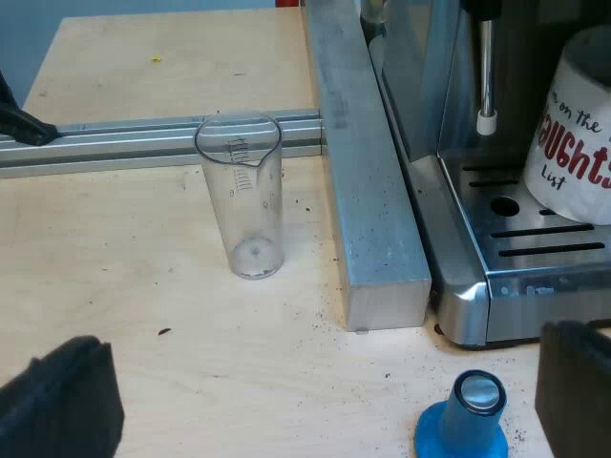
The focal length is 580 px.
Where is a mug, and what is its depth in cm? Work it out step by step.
Location: (573, 143)
Edge pixels: (567, 43), (567, 218)
Size in the image = 218 - 43 = 175 px
Actual size: about 10.4 cm
Distance from the camera = focal length * actual size / size in the image = 580 * 10.4 / 175 = 34.5 cm
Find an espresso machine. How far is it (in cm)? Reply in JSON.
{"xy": [420, 95], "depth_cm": 38.6}
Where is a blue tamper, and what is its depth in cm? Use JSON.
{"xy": [473, 420], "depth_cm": 26.9}
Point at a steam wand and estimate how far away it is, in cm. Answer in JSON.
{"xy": [486, 67], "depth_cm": 35.8}
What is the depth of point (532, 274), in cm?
33.7
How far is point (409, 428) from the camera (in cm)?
33.2
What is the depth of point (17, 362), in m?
0.365
